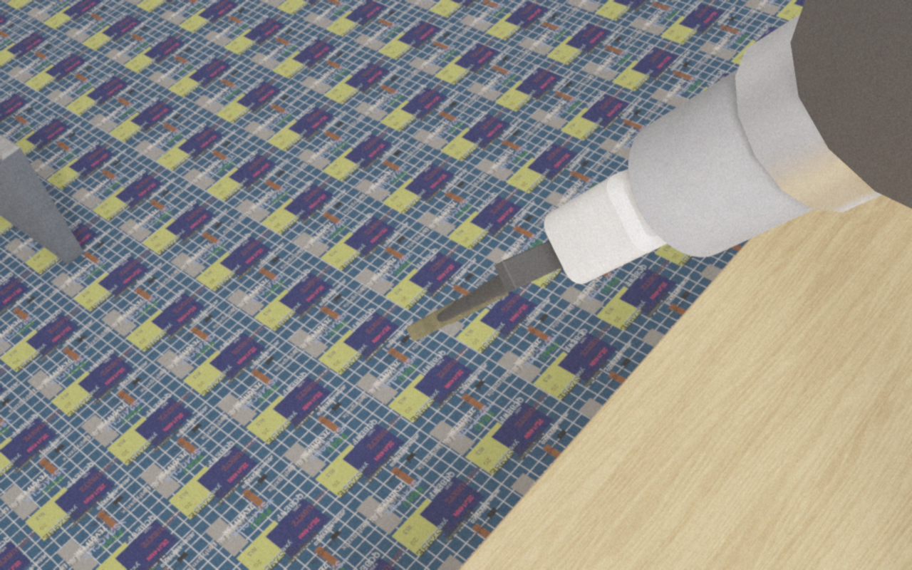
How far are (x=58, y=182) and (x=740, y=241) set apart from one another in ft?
6.69

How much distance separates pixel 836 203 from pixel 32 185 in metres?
1.79

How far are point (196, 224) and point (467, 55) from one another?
24.94 inches

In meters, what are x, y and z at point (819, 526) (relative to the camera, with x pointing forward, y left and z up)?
(0.793, -0.253, -0.168)

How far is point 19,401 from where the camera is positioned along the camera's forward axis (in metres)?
1.86

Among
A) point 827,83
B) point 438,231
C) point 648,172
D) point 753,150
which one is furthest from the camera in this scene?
point 438,231

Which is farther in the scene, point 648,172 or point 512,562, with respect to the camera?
point 512,562

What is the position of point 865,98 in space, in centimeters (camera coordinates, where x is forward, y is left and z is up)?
(29.5, -10.6, 4.8)

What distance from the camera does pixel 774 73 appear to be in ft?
1.07

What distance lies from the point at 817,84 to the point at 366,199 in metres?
1.75

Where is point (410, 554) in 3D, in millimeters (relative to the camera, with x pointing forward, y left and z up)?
(1554, 63, -368)

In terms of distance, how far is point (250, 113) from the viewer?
2255 millimetres

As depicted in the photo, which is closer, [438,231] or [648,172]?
[648,172]

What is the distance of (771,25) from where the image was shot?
7.104 feet

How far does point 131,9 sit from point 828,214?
1997mm

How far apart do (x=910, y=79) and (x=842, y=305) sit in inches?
26.28

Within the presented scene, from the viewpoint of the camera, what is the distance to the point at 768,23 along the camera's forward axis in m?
2.17

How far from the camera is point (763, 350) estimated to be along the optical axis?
2.946 feet

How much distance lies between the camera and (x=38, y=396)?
73.12 inches

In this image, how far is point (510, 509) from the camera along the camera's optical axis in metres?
1.57

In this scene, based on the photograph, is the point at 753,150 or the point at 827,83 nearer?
the point at 827,83

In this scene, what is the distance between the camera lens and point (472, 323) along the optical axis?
1804 millimetres

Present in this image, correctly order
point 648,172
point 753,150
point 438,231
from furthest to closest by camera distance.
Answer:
point 438,231 → point 648,172 → point 753,150
